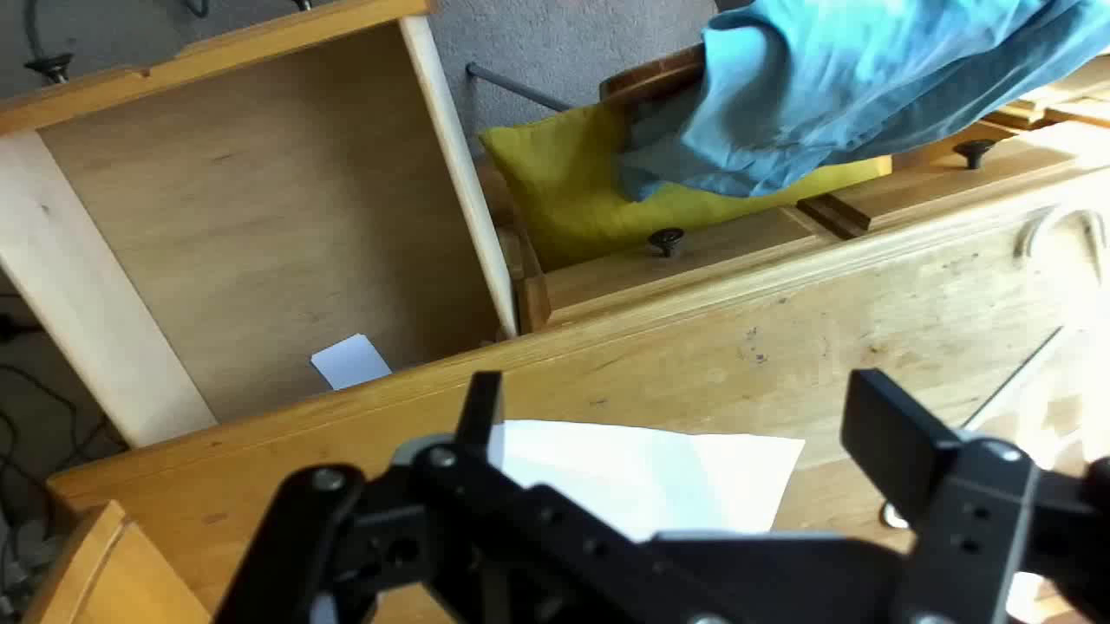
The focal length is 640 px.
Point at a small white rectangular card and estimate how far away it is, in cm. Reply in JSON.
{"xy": [352, 361], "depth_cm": 63.6}
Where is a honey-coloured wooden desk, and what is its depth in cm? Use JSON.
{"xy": [746, 386], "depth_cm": 51.0}
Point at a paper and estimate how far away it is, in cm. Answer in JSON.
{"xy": [664, 472], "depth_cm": 53.5}
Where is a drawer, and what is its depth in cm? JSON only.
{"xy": [260, 209], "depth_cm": 56.2}
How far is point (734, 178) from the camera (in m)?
0.49
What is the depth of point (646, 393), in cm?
50.1
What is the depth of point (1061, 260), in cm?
48.3
